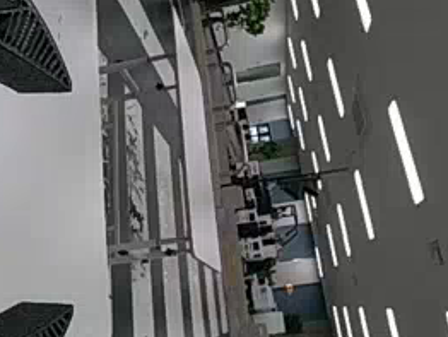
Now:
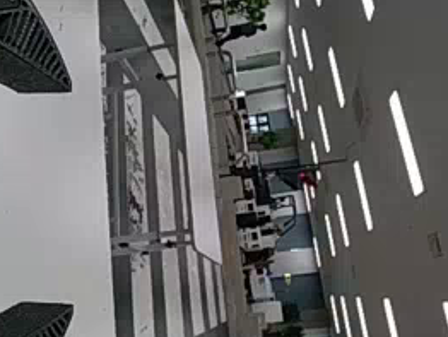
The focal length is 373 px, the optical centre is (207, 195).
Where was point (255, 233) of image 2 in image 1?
[257, 243]
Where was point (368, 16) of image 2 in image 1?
[366, 27]
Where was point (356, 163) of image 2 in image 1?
[357, 172]
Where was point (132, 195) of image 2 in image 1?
[133, 204]
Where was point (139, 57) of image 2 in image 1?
[139, 68]
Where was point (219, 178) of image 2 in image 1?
[220, 188]
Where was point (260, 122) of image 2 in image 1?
[261, 132]
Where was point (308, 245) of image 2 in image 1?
[310, 255]
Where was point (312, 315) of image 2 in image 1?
[314, 326]
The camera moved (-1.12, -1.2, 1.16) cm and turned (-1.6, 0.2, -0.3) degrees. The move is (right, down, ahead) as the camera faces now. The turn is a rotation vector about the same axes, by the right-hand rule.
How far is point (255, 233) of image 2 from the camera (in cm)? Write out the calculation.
In image 1: (257, 243)
Lens distortion: small
Corrected for the turn = (257, 243) rotated by (1.6, -0.2, 0.3) degrees = (255, 233)
Shift in x = 255 - 255 = 0 px, too small to triangulate
Estimated depth ≈ 947.1 cm
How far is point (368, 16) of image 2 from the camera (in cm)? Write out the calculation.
In image 1: (366, 27)
Lens distortion: small
Corrected for the turn = (366, 27) rotated by (1.6, -0.2, 0.3) degrees = (367, 15)
Shift in x = 367 - 368 = -1 px, too small to triangulate
Estimated depth ≈ 497.9 cm
